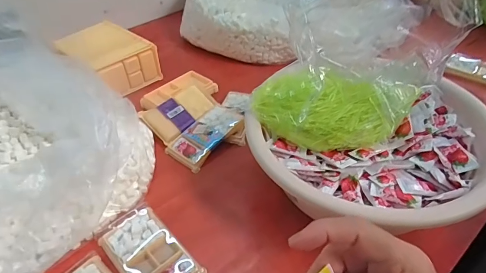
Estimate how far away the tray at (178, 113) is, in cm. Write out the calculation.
Edges: (152, 130), (200, 89)
True size: about 11.9 cm
Size in the image = sqrt((200 - 152)^2 + (130 - 89)^2) = 63 px
Focal length: about 350 px
Depth = focal length * true size / size in the image = 350 * 11.9 / 63 = 66.1 cm
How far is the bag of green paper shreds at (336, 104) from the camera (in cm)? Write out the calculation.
Edges: (251, 100), (399, 124)
True size: about 21.3 cm
Size in the image = sqrt((399 - 251)^2 + (124 - 100)^2) = 150 px
Depth = focal length * true size / size in the image = 350 * 21.3 / 150 = 49.7 cm
